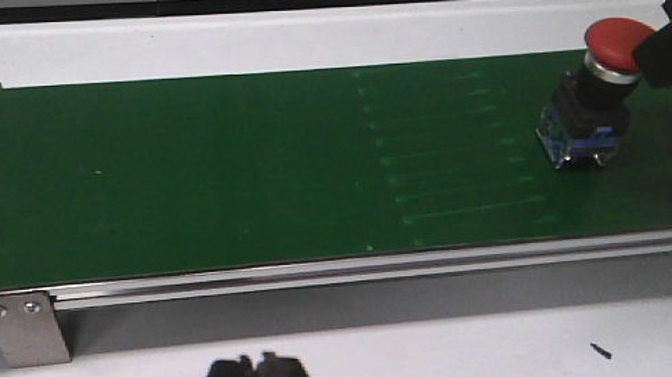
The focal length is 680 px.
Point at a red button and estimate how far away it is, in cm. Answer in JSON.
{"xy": [610, 37], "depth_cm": 32.5}
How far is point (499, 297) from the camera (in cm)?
41.1
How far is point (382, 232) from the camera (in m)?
0.347
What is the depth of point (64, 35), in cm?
55.7
